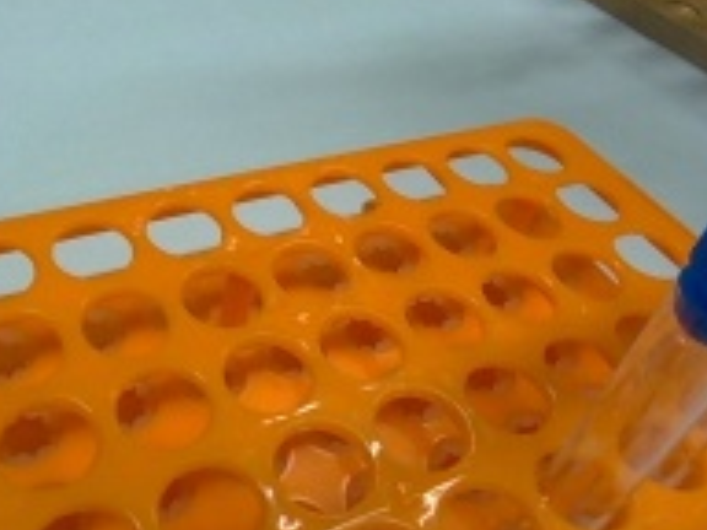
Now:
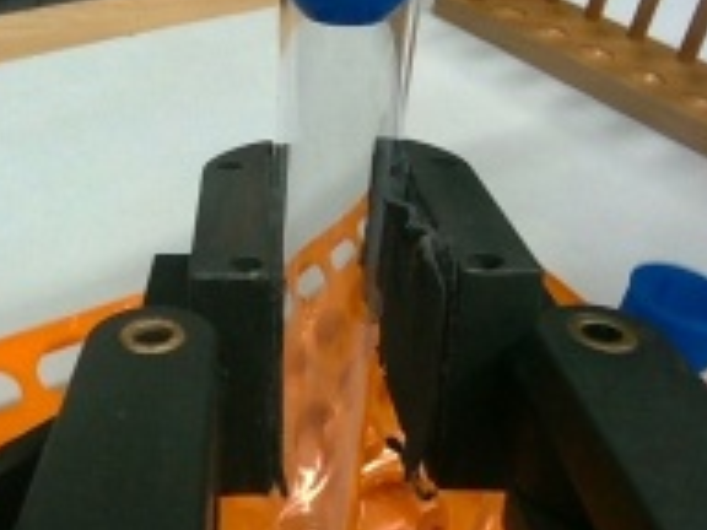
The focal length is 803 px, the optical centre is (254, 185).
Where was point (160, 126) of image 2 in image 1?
[242, 37]
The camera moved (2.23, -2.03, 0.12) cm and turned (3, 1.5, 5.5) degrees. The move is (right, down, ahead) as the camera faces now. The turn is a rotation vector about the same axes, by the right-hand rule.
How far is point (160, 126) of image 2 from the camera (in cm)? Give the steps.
Same point in image 1: (242, 37)
Lens distortion: small
Without the rotation = (242, 37) rotated by (-3, -1.5, -5.5) degrees = (209, 83)
Parallax in x = 209 − 160 = 49 px
Pixels from centre = 209 − 254 = -45 px
Depth = (focal length × move right − pixels from centre × move ahead) ÷ parallax = (803 × 2.23 − (-45) × 0.12) ÷ 49 = (1790.69 − (-5.4)) ÷ 49 = 1796.09 ÷ 49 = 36.7 cm
